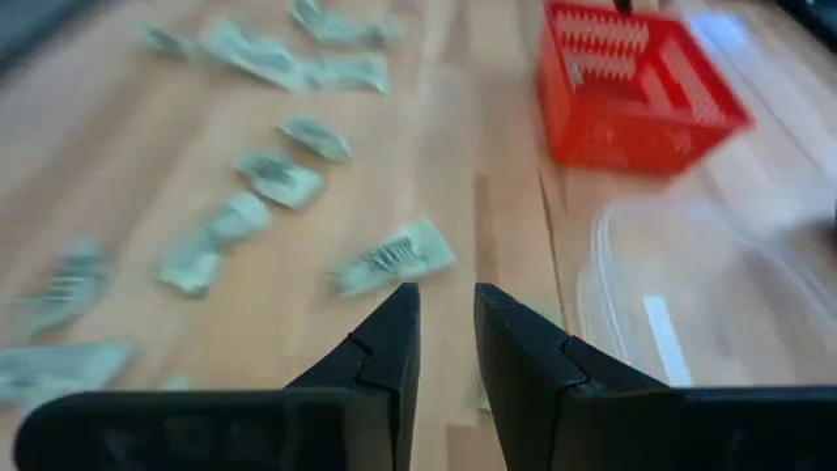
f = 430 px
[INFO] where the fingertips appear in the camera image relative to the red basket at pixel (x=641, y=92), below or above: below
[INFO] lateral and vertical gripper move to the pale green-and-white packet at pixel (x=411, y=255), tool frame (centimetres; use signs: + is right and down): (-1.3, 3.0)
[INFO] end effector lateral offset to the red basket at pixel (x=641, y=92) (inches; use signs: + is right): 6.9
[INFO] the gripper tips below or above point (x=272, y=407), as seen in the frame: above
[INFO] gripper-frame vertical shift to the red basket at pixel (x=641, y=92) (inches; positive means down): -1.7
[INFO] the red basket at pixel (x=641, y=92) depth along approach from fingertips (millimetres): 277
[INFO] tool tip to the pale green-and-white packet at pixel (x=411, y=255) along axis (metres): 0.101
